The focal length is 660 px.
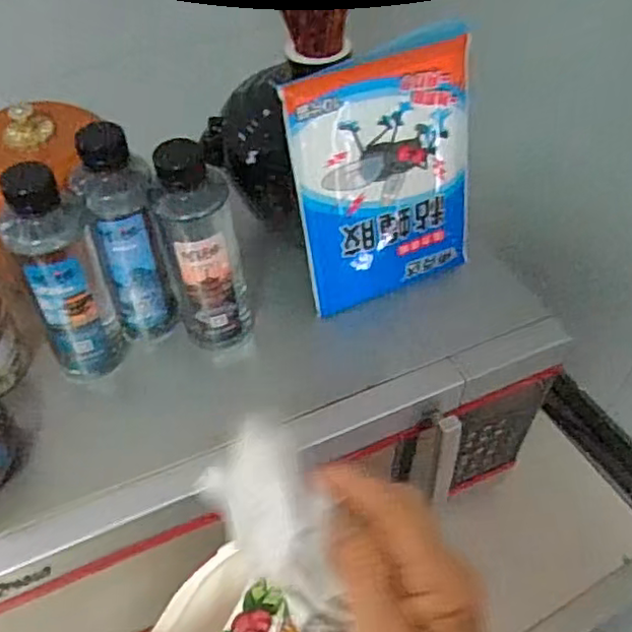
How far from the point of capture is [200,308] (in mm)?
492

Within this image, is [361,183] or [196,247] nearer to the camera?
[196,247]

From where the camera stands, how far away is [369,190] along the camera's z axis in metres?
0.498

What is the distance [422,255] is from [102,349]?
0.268 meters

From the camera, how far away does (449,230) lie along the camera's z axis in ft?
1.812

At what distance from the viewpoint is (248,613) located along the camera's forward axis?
0.273 meters

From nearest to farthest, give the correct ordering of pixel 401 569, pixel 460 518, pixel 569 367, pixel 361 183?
pixel 401 569
pixel 361 183
pixel 569 367
pixel 460 518

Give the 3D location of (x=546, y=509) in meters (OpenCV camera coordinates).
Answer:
(0.291, 0.245, 0.838)

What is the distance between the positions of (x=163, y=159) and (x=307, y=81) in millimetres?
109

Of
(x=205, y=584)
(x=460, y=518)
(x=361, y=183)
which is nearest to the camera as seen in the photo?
(x=205, y=584)

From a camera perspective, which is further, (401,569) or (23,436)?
(23,436)

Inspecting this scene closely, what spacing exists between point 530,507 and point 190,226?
62.7 cm

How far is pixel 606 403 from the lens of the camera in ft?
2.528

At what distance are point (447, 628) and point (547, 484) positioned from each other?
0.648m

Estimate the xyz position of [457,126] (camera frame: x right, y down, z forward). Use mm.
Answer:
(108, -144, 503)

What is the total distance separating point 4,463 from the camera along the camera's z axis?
45.0cm

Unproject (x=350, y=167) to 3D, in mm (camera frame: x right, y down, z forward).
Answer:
(25, -108, 479)

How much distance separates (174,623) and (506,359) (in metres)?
0.332

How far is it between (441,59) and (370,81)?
57 millimetres

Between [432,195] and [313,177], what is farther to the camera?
[432,195]

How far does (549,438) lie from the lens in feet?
2.707

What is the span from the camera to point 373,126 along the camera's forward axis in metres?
0.470

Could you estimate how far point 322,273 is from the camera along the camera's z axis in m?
0.524
